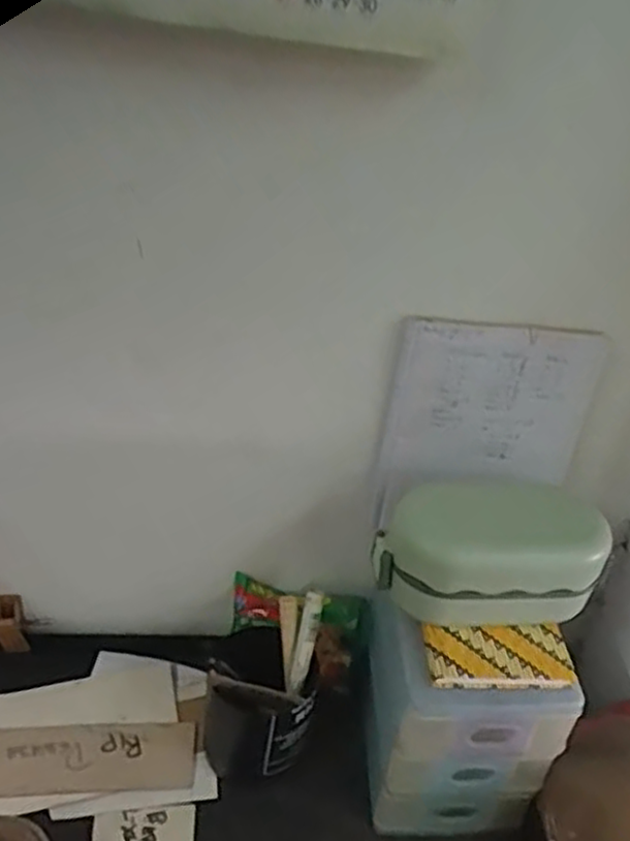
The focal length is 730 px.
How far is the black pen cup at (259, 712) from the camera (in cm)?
64.5
